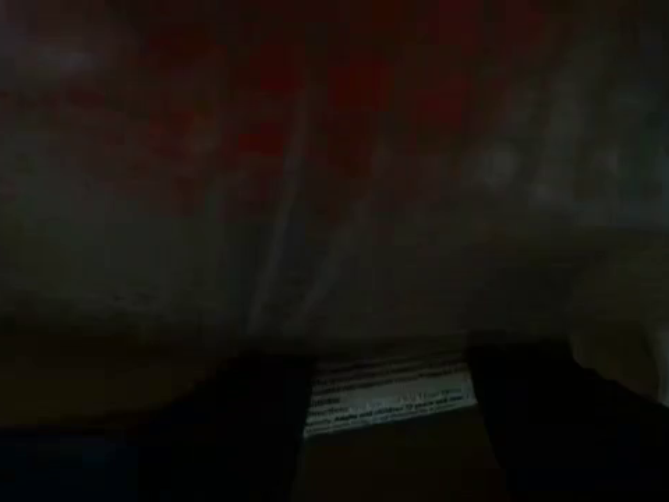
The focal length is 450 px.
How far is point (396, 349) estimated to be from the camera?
98 millimetres

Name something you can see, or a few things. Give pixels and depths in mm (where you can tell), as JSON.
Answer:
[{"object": "white label", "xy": [383, 393], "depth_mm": 102}, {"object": "bag", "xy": [321, 166]}]

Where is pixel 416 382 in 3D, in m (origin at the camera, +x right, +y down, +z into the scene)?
(0.019, 0.030, 0.102)

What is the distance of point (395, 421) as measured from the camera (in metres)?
0.105

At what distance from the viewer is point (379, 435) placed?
10.6 cm

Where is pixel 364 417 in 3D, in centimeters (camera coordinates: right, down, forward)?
(0.7, 3.9, 10.4)

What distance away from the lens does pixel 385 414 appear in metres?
0.104

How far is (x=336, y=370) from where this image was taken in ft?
0.324

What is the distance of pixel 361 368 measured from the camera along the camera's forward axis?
9.9 centimetres

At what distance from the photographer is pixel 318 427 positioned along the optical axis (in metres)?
0.103

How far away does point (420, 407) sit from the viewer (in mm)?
105
